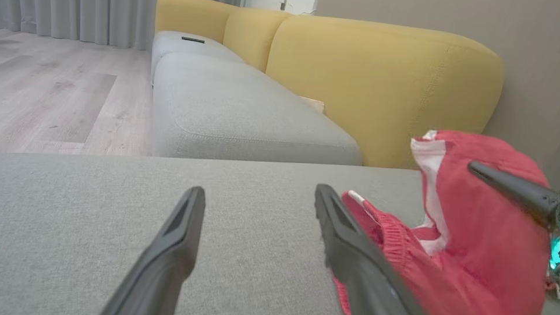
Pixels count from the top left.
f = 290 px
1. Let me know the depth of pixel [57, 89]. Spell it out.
one hundred fifty-five centimetres
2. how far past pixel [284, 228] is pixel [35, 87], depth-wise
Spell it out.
one hundred nineteen centimetres
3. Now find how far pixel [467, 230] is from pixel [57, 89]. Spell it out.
two hundred centimetres
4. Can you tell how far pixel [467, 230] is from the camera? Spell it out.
twenty-seven centimetres
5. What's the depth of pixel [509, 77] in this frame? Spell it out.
eighty-five centimetres
